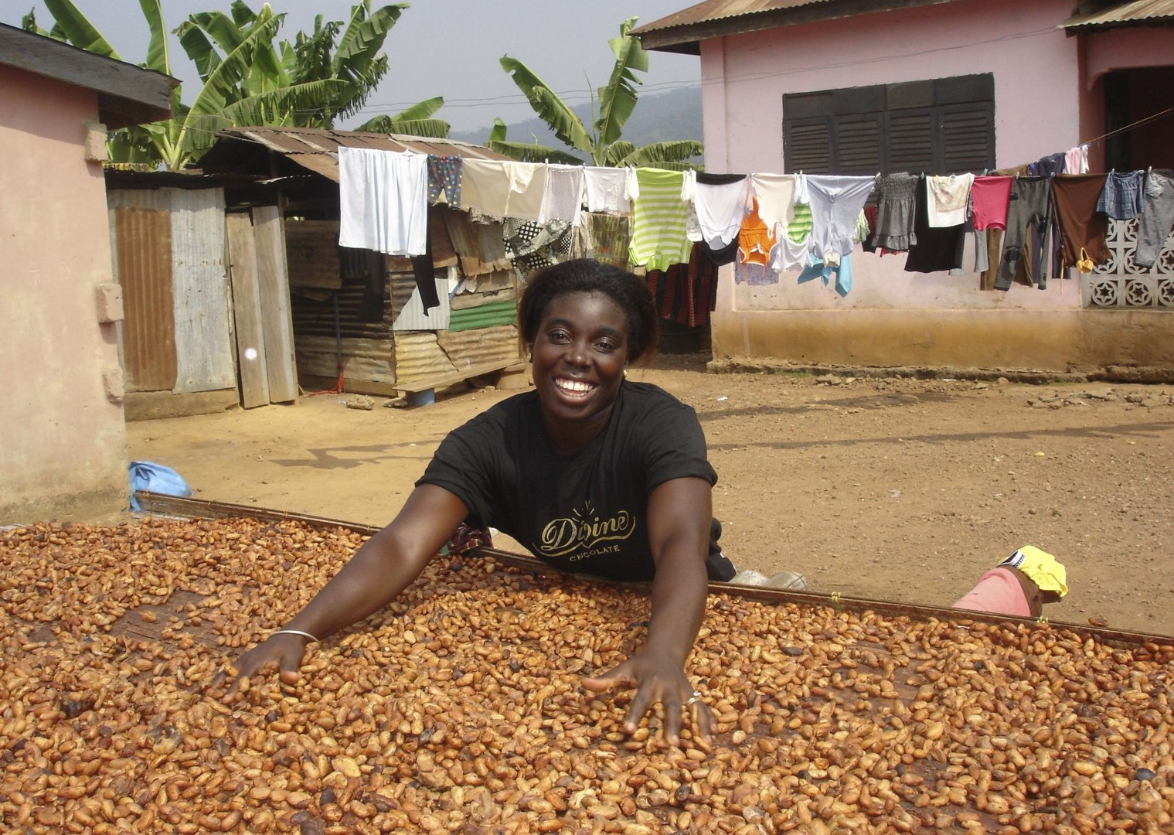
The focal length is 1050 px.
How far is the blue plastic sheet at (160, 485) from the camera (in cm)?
629.3
